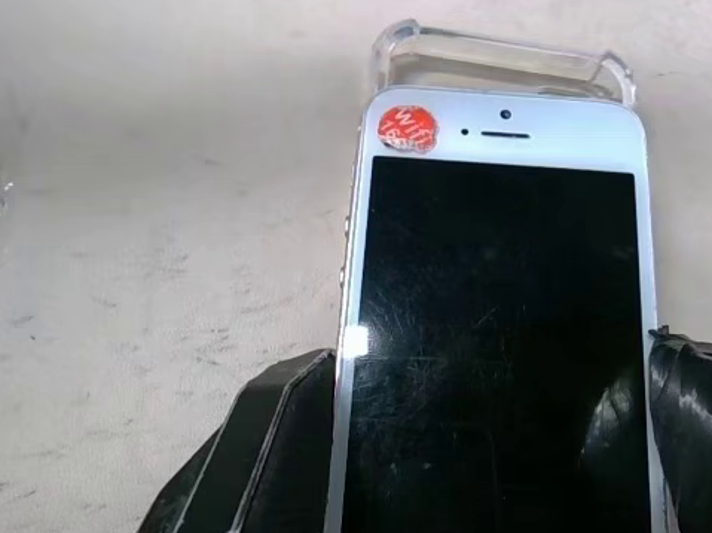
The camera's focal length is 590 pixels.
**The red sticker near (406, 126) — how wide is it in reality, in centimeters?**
1.1 cm

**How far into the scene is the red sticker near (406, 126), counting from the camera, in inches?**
4.4 in

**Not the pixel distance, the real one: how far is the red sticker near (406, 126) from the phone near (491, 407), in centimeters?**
5.5 cm

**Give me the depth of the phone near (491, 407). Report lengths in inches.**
3.8 in

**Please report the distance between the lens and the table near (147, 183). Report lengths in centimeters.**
11.4 cm

